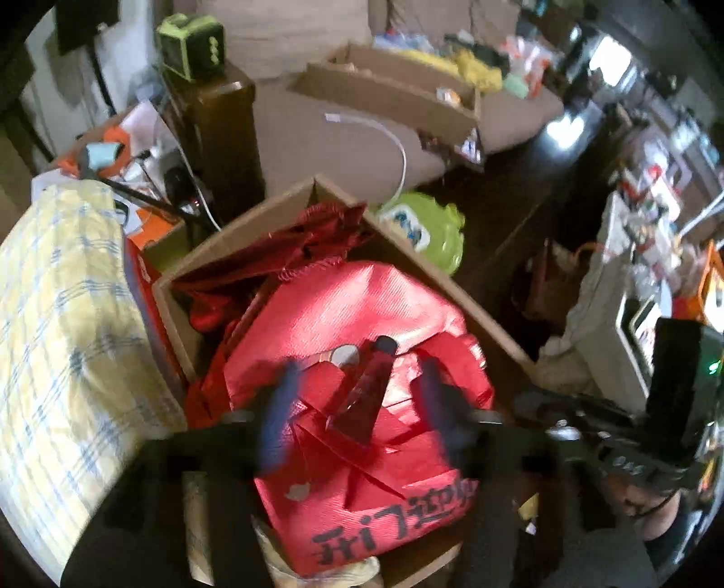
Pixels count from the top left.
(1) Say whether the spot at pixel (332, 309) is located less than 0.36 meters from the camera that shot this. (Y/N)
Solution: Y
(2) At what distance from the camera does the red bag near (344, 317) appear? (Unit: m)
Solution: 0.159 meters
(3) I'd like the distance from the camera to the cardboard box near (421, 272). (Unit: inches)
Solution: 10.6 inches
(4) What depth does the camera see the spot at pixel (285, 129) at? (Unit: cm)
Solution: 45.4 centimeters
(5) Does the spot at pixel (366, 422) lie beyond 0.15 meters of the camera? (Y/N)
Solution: N
